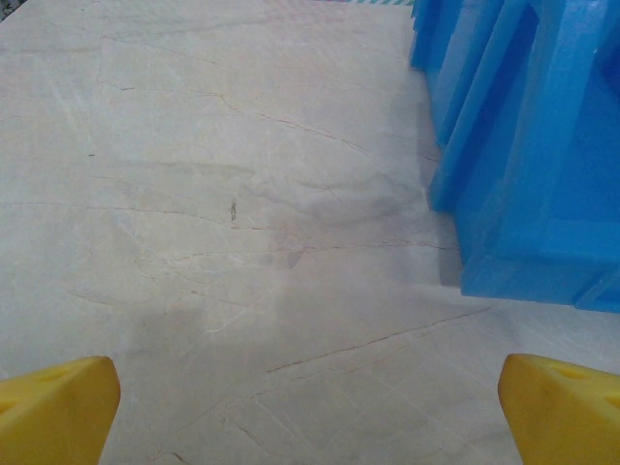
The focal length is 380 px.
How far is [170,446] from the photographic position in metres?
0.13

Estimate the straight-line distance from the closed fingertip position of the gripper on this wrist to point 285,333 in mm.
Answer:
62

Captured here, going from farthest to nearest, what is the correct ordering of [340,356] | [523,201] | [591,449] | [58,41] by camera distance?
[58,41] > [340,356] > [523,201] > [591,449]

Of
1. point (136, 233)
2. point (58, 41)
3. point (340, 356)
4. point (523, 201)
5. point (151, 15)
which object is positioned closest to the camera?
point (523, 201)

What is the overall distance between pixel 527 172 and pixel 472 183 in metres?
0.06

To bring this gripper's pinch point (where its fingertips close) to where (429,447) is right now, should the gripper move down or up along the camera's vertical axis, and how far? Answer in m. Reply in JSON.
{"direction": "down", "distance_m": 0.038}

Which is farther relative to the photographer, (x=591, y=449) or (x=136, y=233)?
(x=136, y=233)

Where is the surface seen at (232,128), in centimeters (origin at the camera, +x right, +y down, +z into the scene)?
(-4.4, -6.4, 23.2)

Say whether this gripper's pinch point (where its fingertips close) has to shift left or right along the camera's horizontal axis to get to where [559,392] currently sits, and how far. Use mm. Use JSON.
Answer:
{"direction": "right", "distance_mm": 48}

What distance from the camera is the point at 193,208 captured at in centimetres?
19.2

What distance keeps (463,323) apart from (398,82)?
0.594 ft

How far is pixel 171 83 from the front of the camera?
26.0cm

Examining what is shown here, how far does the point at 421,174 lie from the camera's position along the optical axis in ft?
0.69

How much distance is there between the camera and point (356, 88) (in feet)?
0.86

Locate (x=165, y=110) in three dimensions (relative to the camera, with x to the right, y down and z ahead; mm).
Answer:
(-89, -78, 241)

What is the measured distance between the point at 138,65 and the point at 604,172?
0.31 m

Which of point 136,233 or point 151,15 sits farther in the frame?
point 151,15

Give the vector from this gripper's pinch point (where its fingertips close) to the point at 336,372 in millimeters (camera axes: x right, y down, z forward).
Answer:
(11, 18, 52)

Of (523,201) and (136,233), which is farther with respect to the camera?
(136,233)

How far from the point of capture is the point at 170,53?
0.28m

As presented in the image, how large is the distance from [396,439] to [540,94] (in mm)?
117

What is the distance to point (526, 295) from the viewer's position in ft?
0.46

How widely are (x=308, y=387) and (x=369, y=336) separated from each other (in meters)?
0.03

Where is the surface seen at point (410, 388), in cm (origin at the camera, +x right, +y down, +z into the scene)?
(4.0, 5.8, 14.1)

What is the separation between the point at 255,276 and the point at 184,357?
0.145 feet

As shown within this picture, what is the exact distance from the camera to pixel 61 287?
0.535 feet

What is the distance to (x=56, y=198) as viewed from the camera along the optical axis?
0.19 m
